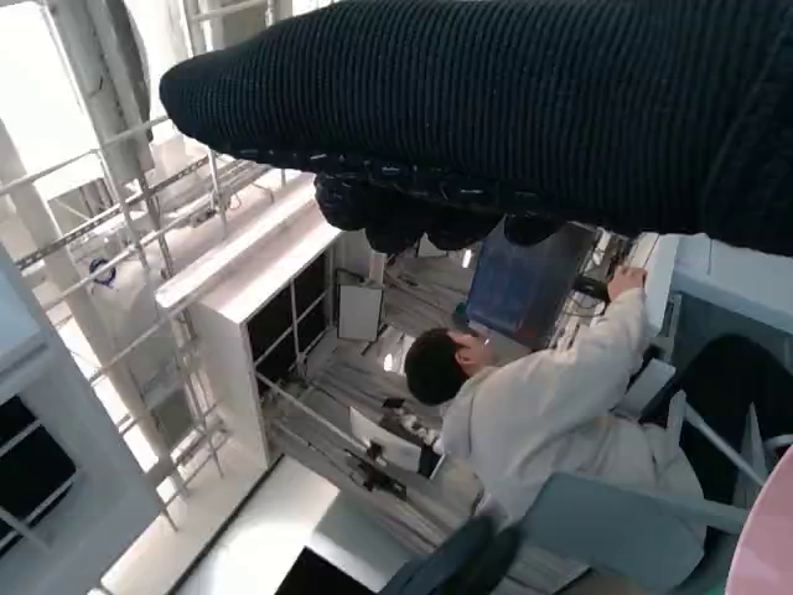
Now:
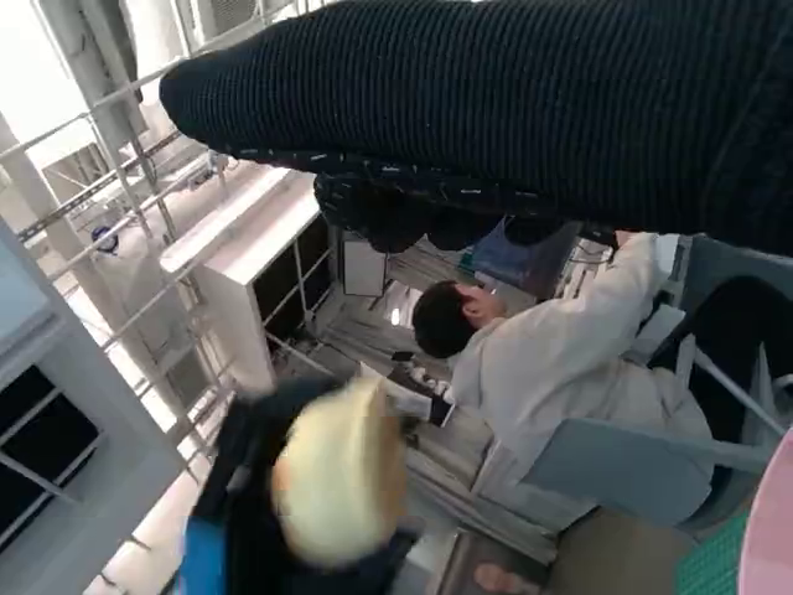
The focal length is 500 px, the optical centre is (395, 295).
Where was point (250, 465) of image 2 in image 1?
moved
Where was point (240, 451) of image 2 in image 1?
moved
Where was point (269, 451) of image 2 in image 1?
moved
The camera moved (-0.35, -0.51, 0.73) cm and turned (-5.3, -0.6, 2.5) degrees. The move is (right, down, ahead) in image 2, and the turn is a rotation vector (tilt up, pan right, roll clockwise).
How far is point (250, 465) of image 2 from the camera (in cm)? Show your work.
Match in image 1: it moved, so can't triangulate
Depth ≈ 20.3 cm
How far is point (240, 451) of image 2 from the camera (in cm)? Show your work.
Match in image 1: it moved, so can't triangulate
Depth ≈ 20.4 cm
